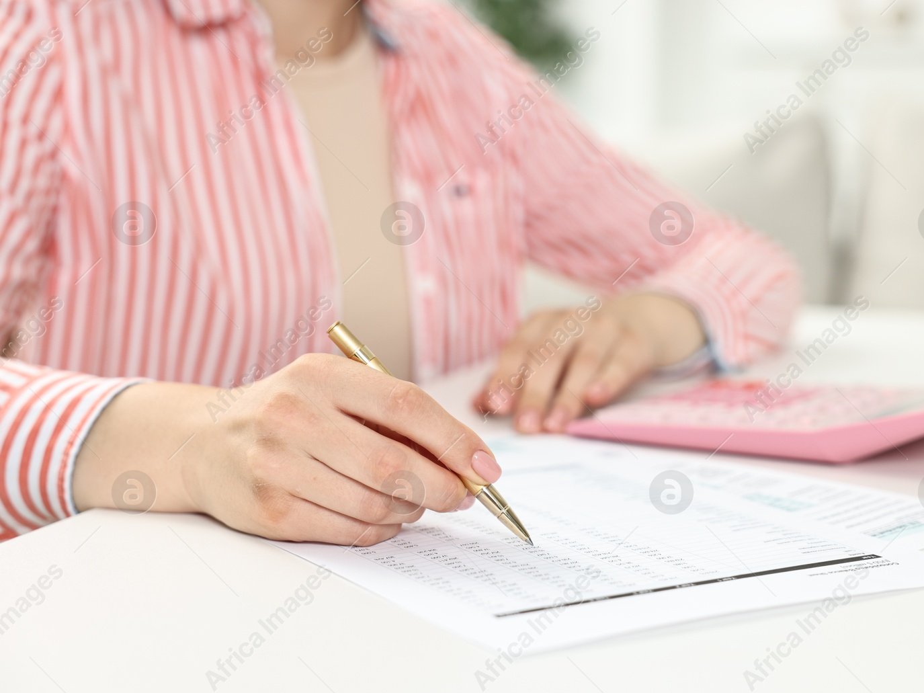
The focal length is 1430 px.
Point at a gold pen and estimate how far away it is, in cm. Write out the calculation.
Position in the image: (472, 487)
Edges: (334, 324), (532, 543)
Apparent span = √((532 − 334)² + (543 − 324)²) = 295 px
Real span ≈ 11.1 cm
Distance from the camera = focal length × real span / apparent span = 1430 × 11.1 / 295 = 53.8 cm
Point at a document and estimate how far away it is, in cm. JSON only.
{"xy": [616, 555], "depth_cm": 52.8}
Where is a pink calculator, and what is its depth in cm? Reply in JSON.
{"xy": [804, 416], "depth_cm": 66.7}
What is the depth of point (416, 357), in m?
0.911
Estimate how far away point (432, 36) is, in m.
0.981
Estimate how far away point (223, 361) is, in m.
0.816
